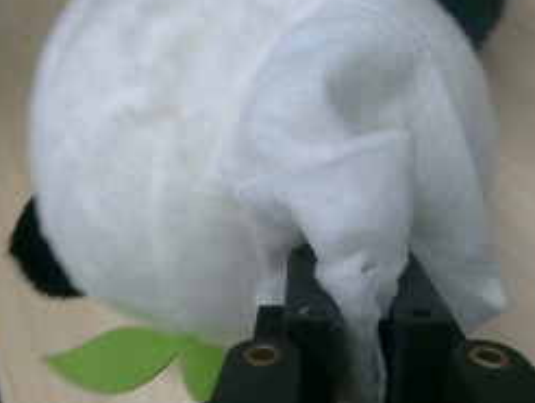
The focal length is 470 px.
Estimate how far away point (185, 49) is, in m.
0.10
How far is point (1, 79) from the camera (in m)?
0.28
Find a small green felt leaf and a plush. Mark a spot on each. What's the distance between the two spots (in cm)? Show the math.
Small green felt leaf: pixel (116, 362), depth ≈ 18.7 cm
Plush: pixel (264, 118), depth ≈ 8.7 cm
Offset across the image ≈ 9.6 cm
Depth offset = 18.7 - 8.7 = 10.0 cm
Straight-line distance = √(offset across the image² + depth offset²) = √(9.6² + 10.0²) = 13.9 cm
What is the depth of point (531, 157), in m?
0.20
